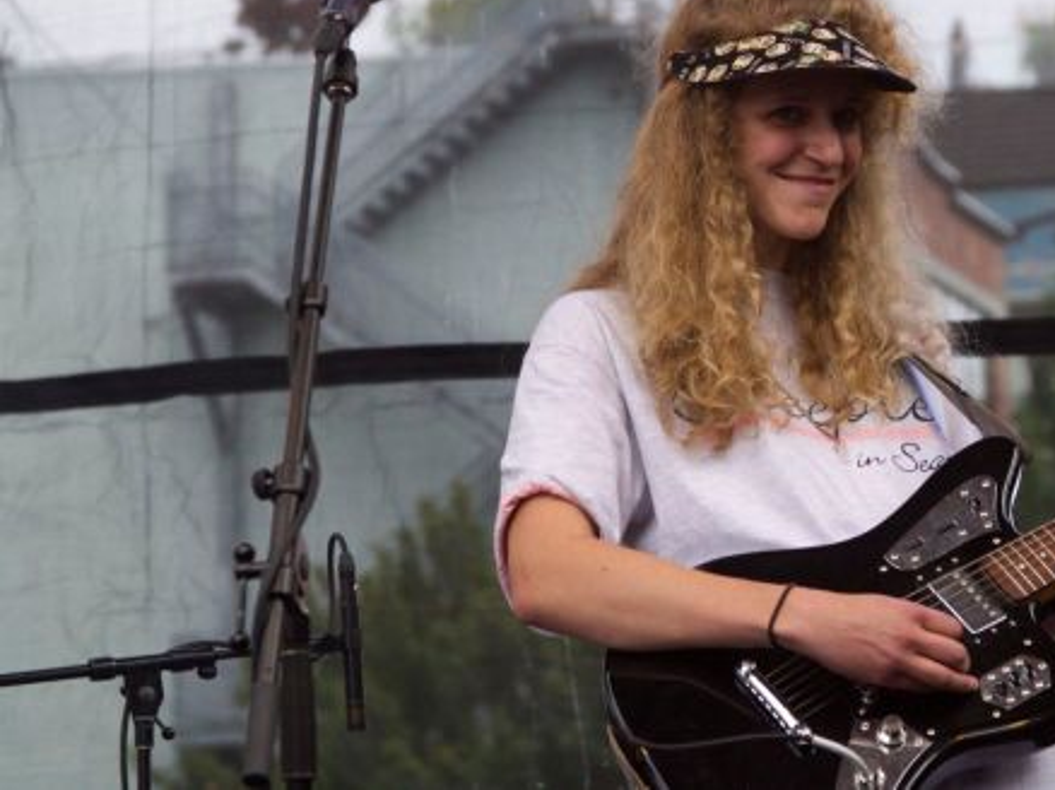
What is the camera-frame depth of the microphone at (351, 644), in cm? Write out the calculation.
Edges: (343, 538), (358, 730)
True size across the view ≈ 23.5 cm
Size in pixels = √((358 − 343)² + (730 − 538)²) = 193 px
Focal length ≈ 5160 px
Depth = focal length × true size / size in pixels = 5160 × 23.5 / 193 = 628.3 cm
